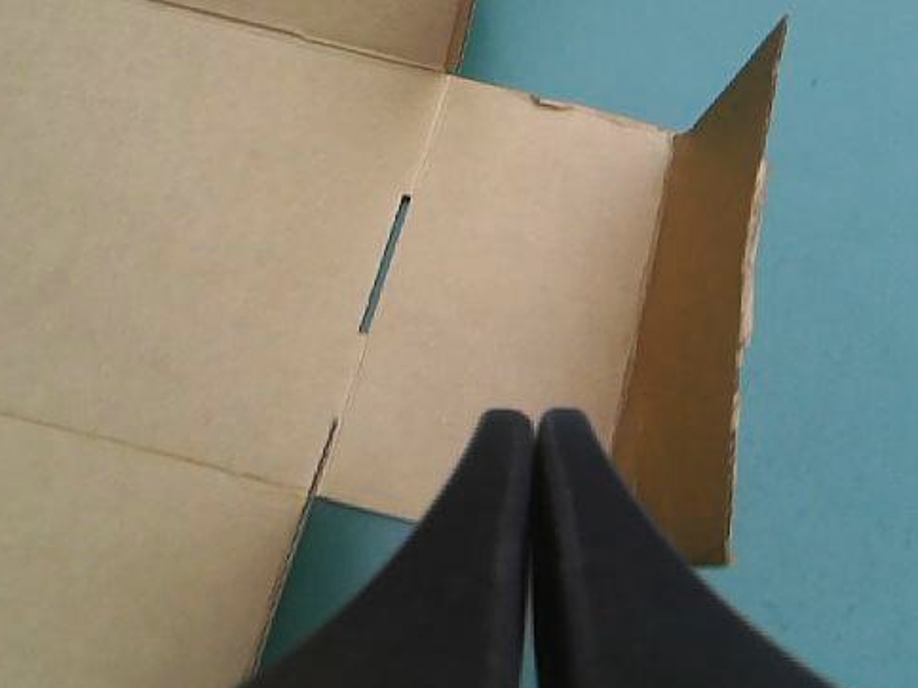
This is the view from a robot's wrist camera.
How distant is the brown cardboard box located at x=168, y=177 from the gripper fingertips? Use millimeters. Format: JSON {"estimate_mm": 300}
